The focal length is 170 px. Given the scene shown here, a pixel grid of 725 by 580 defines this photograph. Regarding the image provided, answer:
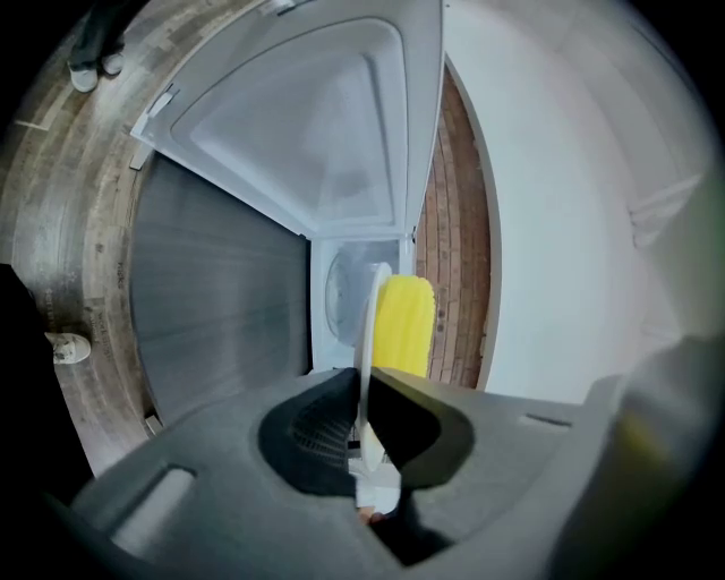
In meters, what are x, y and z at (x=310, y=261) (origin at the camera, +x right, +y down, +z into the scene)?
(-0.121, -0.065, 0.386)

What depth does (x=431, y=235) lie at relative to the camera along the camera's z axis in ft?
2.56

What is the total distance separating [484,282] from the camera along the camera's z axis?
73.5cm

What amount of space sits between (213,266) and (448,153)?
3.636 ft

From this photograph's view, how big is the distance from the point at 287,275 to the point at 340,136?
271mm

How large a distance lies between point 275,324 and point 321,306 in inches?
4.61

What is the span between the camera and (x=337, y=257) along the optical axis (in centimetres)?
44.6

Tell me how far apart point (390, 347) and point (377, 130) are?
174mm

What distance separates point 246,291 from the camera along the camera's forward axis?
23.2 cm

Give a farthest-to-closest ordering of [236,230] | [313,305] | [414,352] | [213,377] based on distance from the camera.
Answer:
[313,305] → [236,230] → [213,377] → [414,352]

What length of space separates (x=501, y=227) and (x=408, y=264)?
59.8 centimetres

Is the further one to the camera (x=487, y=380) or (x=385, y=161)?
(x=487, y=380)

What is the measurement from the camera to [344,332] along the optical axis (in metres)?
0.47

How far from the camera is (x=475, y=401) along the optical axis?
5.7 cm

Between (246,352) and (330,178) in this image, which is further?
(246,352)

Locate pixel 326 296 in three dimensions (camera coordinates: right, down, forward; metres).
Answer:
(-0.086, 0.018, 0.404)

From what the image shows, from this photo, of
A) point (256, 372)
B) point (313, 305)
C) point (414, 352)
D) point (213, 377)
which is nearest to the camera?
point (414, 352)

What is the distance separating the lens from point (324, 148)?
0.13 m

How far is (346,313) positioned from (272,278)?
252 millimetres

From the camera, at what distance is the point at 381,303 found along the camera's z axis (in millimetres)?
131

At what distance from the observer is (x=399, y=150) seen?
0.13 m

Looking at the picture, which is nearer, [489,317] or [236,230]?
[236,230]

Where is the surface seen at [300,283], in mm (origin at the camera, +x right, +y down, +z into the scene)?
(-141, -12, 375)
